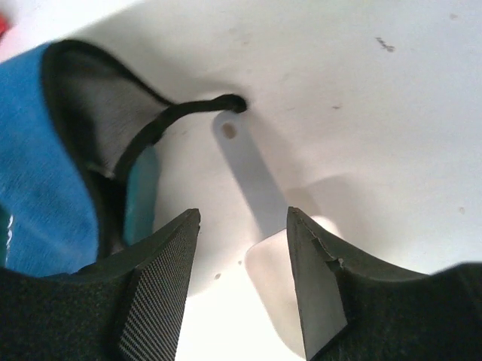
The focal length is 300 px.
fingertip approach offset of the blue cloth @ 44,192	1.0 in
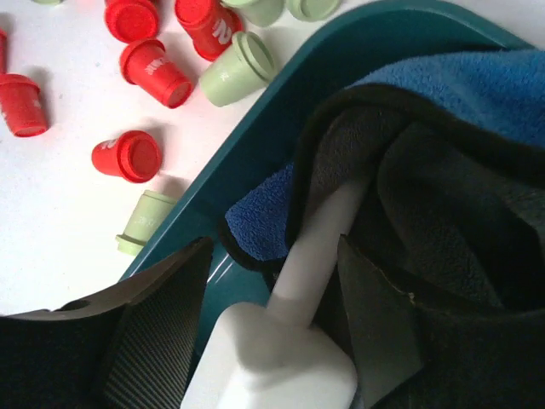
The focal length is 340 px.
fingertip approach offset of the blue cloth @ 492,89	0.5 in
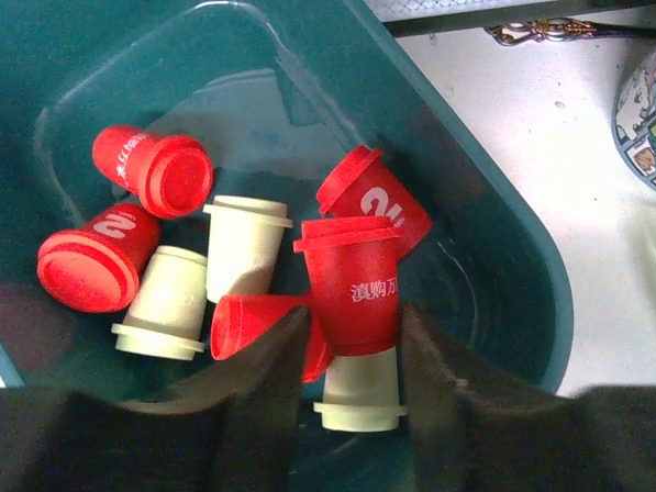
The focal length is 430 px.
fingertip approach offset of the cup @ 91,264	0.8 in
